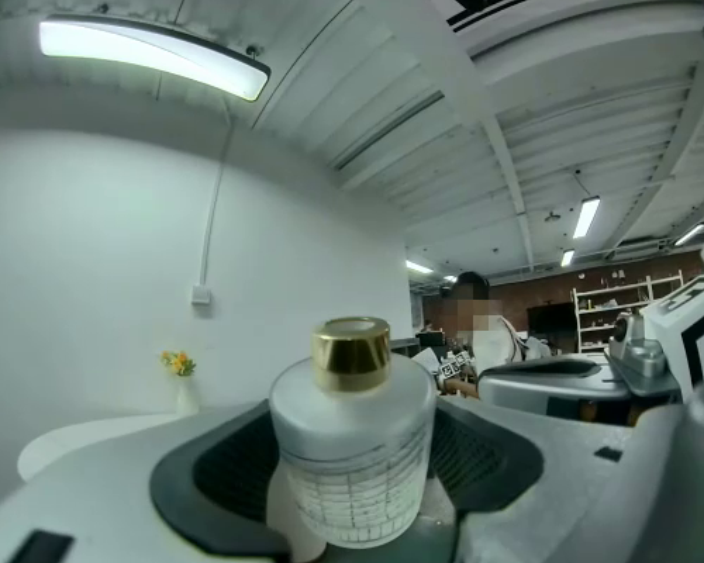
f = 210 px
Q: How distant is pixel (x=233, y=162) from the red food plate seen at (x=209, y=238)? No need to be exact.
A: red food plate not found
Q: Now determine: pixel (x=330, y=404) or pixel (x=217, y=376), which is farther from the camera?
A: pixel (x=217, y=376)
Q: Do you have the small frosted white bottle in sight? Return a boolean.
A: true
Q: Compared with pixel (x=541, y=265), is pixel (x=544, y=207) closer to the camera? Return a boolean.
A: true
